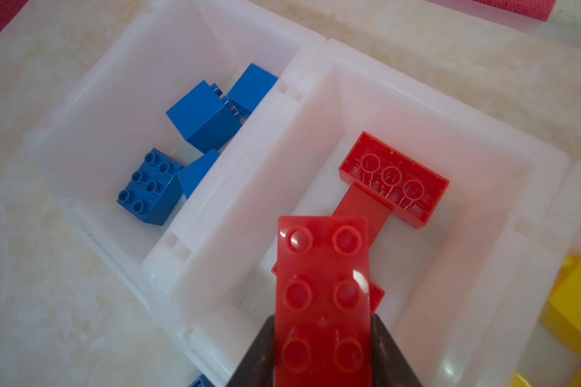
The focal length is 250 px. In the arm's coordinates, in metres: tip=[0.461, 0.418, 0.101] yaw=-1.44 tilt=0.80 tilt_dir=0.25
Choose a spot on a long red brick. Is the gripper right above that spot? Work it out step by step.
Long red brick: at (321, 282)
Where the gripper would land: (319, 333)
Offset right in the picture ~ 0.003 m
Offset up in the picture ~ 0.017 m
Picture right, in the arm's axes = (cos(yaw), sin(yaw)) = (cos(-1.44), sin(-1.44)) = (0.130, -0.991)
Picture up, in the arm's axes = (-sin(yaw), cos(yaw)) = (0.991, 0.130)
Move = offset right * picture right + offset up * picture up = 0.003 * (0.130, -0.991) + 0.017 * (0.991, 0.130) = (0.017, -0.001) m
New position = tip + move = (0.461, 0.418) + (0.017, -0.001) = (0.478, 0.417) m
Length of the move = sqrt(0.017**2 + (-0.001)**2) = 0.017 m
Lined up (within 0.02 m)? 0.017 < 0.02, so yes
